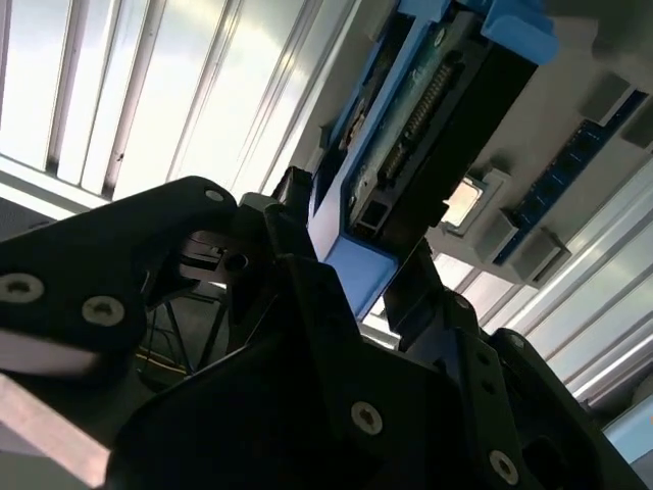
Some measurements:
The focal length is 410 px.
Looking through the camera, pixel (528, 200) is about 27.4 centimeters away.
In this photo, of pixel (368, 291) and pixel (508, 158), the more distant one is pixel (508, 158).
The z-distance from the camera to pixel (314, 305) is 8.2 centimeters.
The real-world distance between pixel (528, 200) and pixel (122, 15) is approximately 28.1 centimeters.
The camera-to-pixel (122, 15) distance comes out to 23.6 centimeters.
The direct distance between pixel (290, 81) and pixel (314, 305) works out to 20.7 centimeters.
